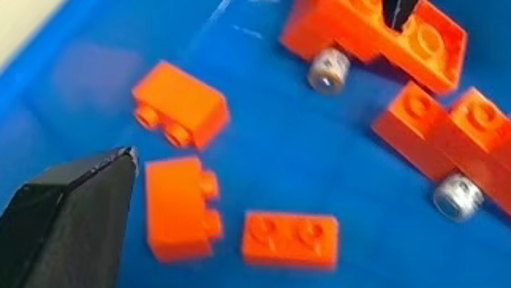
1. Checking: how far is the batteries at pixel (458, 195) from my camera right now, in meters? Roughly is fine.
0.20 m
